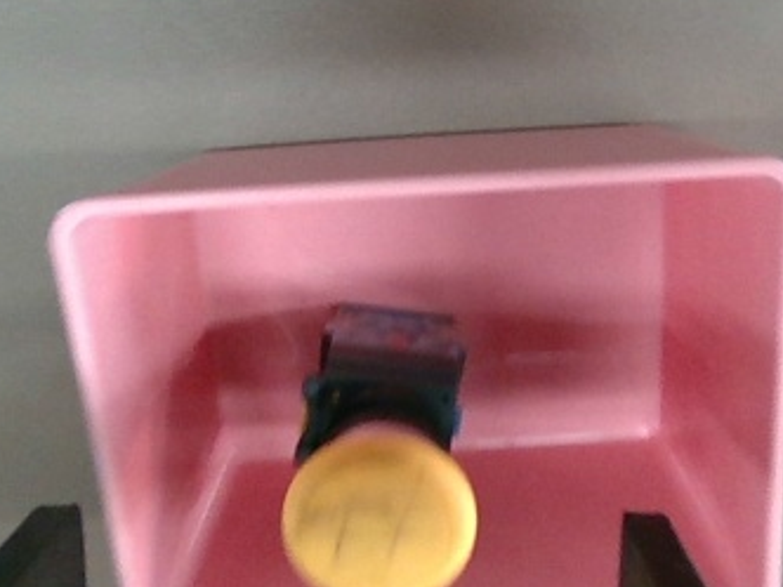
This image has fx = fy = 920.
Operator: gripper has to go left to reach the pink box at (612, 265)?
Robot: No.
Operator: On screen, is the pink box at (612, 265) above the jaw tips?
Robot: Yes.
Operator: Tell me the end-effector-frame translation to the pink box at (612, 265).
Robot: Right by 6.5cm, then up by 3.2cm, then forward by 9.5cm.
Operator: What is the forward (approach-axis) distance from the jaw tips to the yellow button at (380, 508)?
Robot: 1.4cm.
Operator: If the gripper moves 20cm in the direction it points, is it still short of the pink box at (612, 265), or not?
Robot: No.
